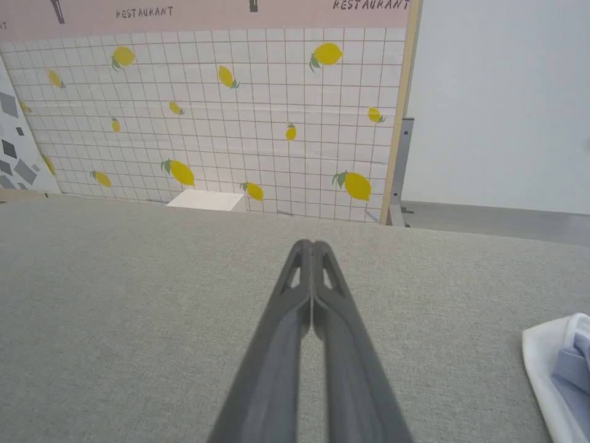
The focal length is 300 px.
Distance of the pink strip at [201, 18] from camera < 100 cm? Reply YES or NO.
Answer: YES.
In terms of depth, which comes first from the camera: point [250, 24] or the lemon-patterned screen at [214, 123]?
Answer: Going with point [250, 24].
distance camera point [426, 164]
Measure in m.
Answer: 1.039 m from the camera.
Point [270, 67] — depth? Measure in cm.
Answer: About 81.8 cm from the camera.
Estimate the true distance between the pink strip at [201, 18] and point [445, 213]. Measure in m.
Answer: It comes to 1.007 m.
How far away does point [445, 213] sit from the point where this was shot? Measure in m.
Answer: Around 1.115 m.
